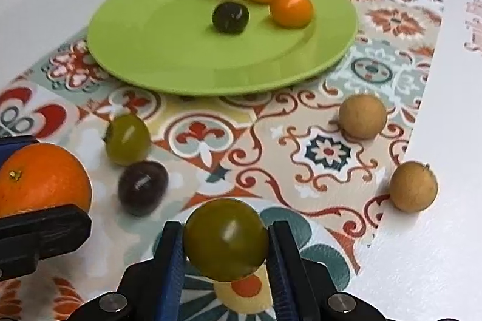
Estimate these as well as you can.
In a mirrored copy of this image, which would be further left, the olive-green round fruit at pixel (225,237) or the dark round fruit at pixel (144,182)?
the olive-green round fruit
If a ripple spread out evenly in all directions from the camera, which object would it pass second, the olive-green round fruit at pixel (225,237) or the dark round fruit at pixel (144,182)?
the dark round fruit
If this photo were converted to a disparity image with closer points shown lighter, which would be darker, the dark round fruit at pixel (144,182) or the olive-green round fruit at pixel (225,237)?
the dark round fruit
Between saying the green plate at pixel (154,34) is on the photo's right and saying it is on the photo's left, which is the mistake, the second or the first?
the first
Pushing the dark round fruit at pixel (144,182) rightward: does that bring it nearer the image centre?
yes
